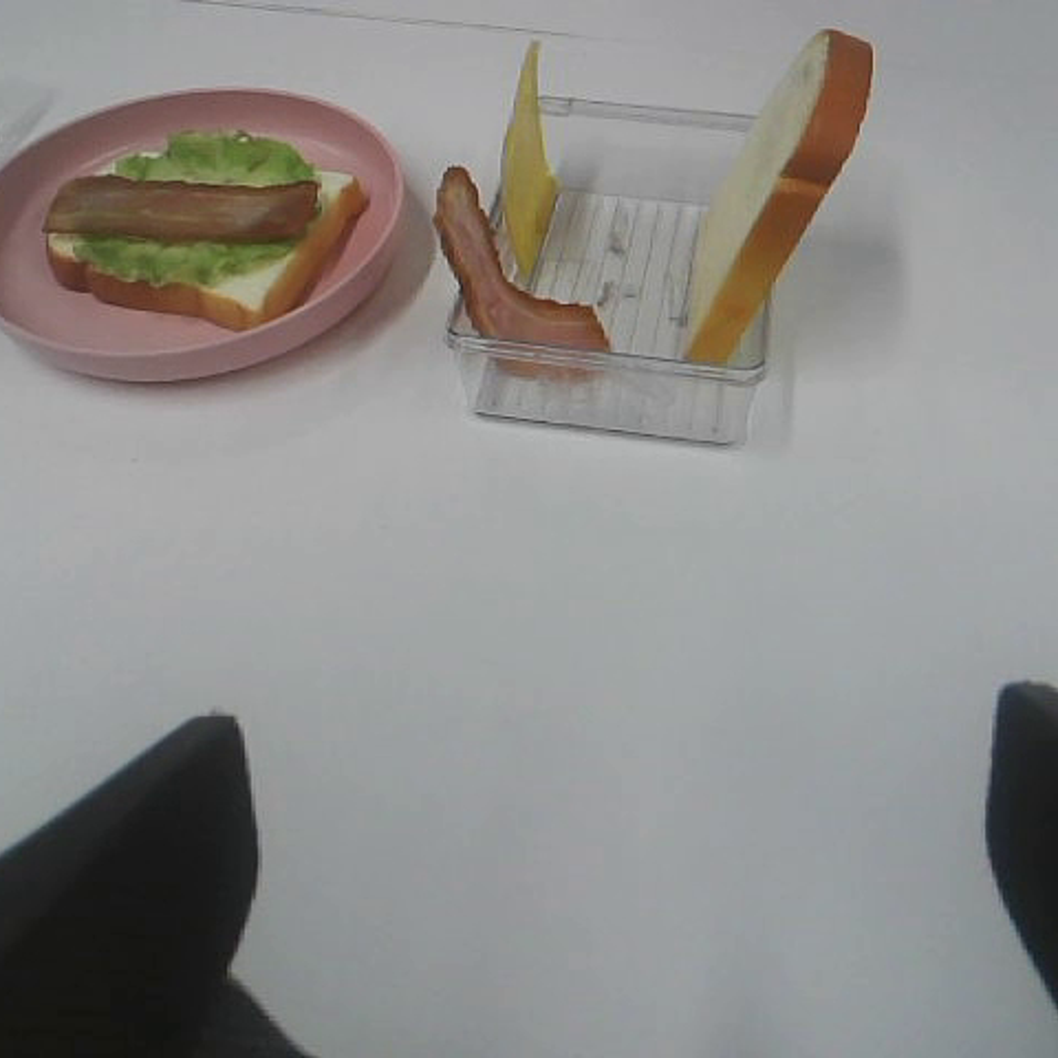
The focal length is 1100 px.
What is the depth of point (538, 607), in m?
0.419
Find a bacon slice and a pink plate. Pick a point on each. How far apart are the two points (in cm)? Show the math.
Bacon slice: at (170, 210), depth ≈ 52.5 cm
Pink plate: at (87, 336), depth ≈ 50.4 cm
Gap across the image ≈ 6.9 cm
Depth gap = 52.5 − 50.4 = 2.1 cm
Straight-line distance = √(gap across the image² + depth gap²) = √(6.9² + 2.1²) = 7.2 cm
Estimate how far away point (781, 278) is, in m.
0.547
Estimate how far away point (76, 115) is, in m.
0.630
